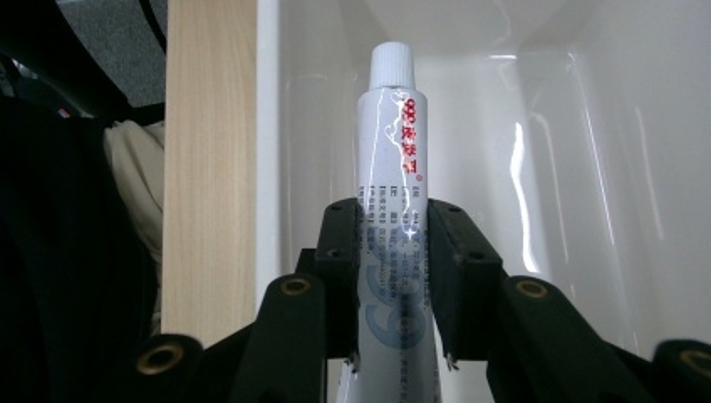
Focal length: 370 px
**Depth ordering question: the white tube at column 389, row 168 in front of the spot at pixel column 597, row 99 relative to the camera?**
Yes.

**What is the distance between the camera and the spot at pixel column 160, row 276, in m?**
0.330 meters, roughly.

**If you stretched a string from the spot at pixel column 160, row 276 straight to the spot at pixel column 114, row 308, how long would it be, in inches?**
Close to 1.8 inches.

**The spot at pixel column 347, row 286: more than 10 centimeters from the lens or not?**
No.

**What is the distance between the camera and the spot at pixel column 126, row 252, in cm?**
About 30.5 centimeters.

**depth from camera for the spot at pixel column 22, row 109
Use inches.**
It's 13.7 inches away.

